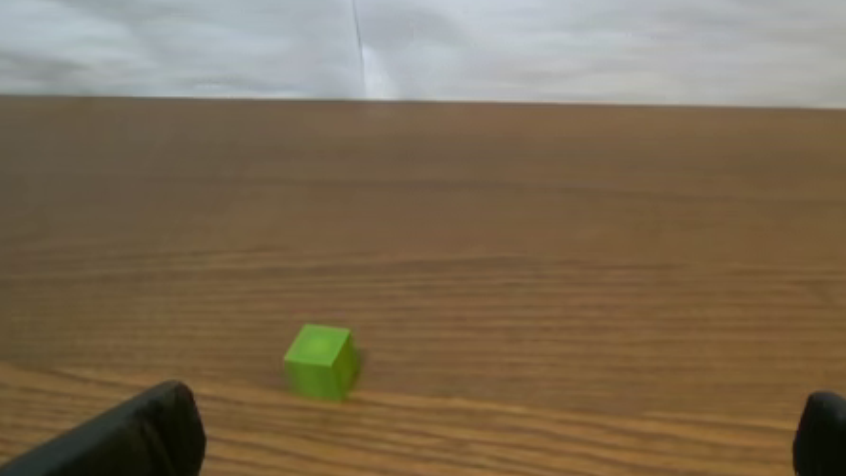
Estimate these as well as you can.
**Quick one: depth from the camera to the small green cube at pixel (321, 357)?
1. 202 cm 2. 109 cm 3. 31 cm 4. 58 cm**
3. 31 cm

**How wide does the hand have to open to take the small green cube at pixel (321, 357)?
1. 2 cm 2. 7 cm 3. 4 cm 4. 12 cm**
3. 4 cm

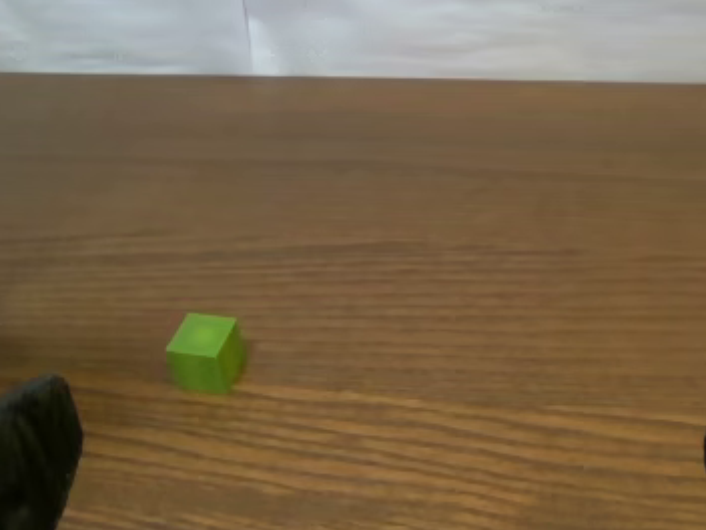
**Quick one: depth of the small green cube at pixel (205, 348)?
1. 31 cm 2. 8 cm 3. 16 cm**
1. 31 cm

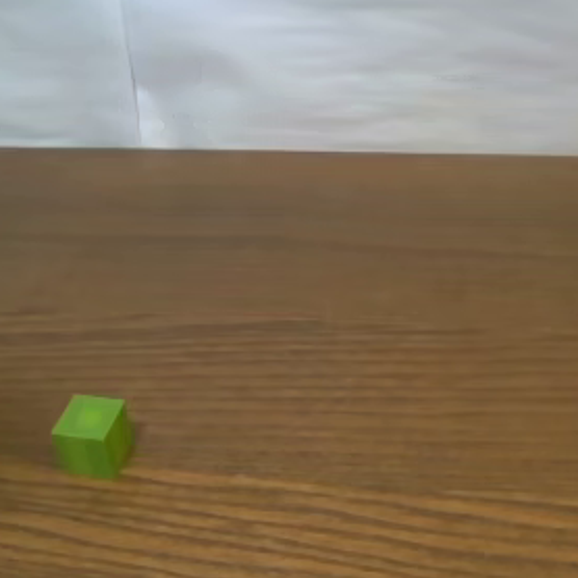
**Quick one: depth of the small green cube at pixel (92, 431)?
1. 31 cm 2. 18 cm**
1. 31 cm

